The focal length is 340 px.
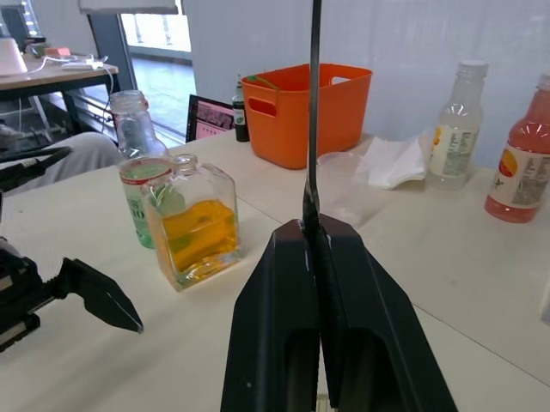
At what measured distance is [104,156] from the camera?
3.343 feet

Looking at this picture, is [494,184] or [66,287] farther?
[494,184]

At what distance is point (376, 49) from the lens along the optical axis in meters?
0.77

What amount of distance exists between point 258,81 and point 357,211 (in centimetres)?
32.5

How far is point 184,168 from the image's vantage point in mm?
350

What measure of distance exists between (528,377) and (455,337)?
6.0 cm

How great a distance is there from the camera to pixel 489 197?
488 millimetres

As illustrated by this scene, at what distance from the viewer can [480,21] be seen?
1.991 ft

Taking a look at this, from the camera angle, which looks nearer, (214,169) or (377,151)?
(214,169)

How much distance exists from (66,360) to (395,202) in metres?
0.47

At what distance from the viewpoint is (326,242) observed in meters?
0.08

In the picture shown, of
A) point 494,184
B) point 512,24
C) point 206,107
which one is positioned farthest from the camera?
point 206,107

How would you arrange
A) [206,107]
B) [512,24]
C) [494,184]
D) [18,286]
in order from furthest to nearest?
[206,107] → [512,24] → [494,184] → [18,286]

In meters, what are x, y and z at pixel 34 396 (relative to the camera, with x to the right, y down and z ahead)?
(-0.201, 0.161, 0.278)

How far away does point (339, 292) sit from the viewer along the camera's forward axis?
0.06 metres

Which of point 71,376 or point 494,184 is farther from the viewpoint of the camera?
point 494,184

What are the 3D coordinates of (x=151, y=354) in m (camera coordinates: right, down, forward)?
(-0.115, 0.140, 0.311)

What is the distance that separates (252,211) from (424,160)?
0.915 feet

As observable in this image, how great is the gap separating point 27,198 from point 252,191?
38.2 centimetres

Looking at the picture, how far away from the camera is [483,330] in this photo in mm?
323

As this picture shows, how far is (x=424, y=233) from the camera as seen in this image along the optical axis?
1.511ft

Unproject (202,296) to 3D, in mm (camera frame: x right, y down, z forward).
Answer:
(-81, 103, 374)

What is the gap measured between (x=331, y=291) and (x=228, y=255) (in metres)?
0.35
